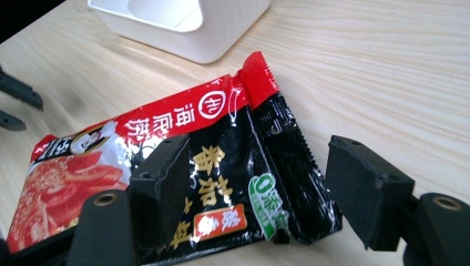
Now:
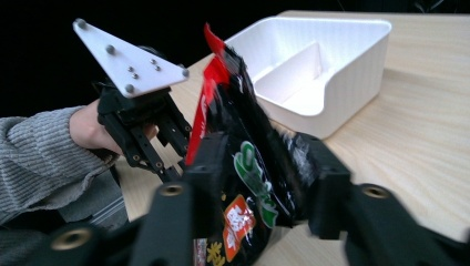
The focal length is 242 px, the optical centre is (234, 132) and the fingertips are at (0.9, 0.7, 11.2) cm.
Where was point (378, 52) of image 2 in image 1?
out of view
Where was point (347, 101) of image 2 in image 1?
[233, 12]
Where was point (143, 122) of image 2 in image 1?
out of view
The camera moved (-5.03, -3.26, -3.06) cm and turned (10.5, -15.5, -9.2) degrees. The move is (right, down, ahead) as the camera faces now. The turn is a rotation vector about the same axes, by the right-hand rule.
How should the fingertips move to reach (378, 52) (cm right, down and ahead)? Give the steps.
Match in image 1: out of view, so can't triangulate
Depth by eye ≈ 26.6 cm
Right of the camera ≈ 16.0 cm
Down from the camera ≈ -8.9 cm
From the fingertips = (right, down, depth) - fingertips = (16.0, -8.9, 26.6) - (0.9, 0.7, 11.2) = (15.1, -9.6, 15.4) cm
Would closing now pinch that exact spot? no
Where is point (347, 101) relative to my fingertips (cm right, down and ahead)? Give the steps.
Match in image 1: (233, 12)
Lens distortion: small
Without the rotation = (233, 12) rotated by (-10.5, 15.5, 9.2) degrees = (313, 66)
Parallax in y = 66 - 101 = -35 px
Pixels from centre = 66 - 132 = -66 px
Depth = (focal length * move down - pixels from centre * move ahead) / parallax = (242 * (-3.26) - (-66) * (-3.06)) / (-35) = (-788.92 - 201.96) / (-35) = -990.88 / (-35) = 28.3 cm
Right of the camera = (x - centre x) * depth / focal length = (347 - 234) * 28.3 / 242 = 13.2 cm
Down from the camera = (y - centre y) * depth / focal length = (101 - 132) * 28.3 / 242 = -3.6 cm
From the fingertips = (right, down, depth) - fingertips = (13.2, -3.6, 28.3) - (0.9, 0.7, 11.2) = (12.3, -4.3, 17.1) cm
Would closing now pinch that exact spot? no
